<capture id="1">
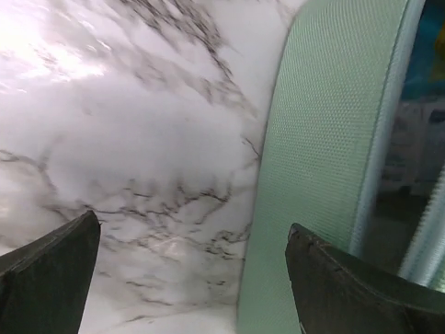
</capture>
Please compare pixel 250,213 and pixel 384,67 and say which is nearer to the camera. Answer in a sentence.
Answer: Pixel 384,67 is closer to the camera.
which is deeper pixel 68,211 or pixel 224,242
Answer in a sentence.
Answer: Pixel 224,242 lies farther out.
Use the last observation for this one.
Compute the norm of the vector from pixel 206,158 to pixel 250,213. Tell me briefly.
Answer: Roughly 4.2 cm in a straight line.
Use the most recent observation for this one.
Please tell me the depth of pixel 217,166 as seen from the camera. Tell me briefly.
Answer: Roughly 19.3 cm from the viewpoint.
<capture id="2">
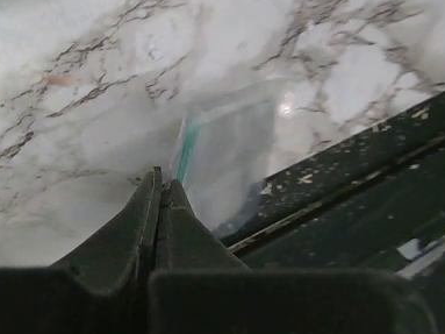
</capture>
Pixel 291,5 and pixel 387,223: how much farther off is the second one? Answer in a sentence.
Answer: Pixel 387,223 is farther by 5.1 cm.
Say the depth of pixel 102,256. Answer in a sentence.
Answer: I'd estimate 8.4 cm.
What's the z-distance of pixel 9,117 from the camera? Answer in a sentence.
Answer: Pixel 9,117 sits about 20.5 cm away.
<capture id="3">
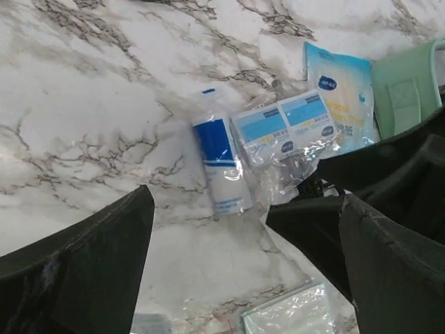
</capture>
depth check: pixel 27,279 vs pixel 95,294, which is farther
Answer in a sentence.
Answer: Pixel 95,294 sits farther back.
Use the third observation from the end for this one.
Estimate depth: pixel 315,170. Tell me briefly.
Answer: Approximately 15.5 cm.
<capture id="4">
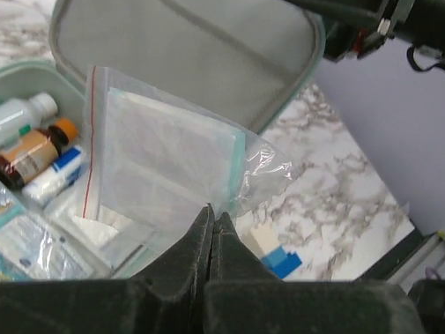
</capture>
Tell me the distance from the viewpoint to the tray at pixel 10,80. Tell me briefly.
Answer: Maybe 39.7 cm.
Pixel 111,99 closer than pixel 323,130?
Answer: Yes.
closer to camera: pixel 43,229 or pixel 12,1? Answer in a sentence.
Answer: Pixel 43,229 is in front.
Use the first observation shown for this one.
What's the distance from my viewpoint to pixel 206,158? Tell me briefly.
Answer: Close to 19.0 cm.
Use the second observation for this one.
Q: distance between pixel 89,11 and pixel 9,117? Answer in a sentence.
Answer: My estimate is 6.4 cm.
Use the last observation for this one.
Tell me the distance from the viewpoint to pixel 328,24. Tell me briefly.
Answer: Approximately 30.2 cm.
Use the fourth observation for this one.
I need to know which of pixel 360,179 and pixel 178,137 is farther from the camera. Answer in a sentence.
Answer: Pixel 360,179, it's more distant.
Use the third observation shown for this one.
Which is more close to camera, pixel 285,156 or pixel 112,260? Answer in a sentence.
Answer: Pretty sure it's pixel 112,260.
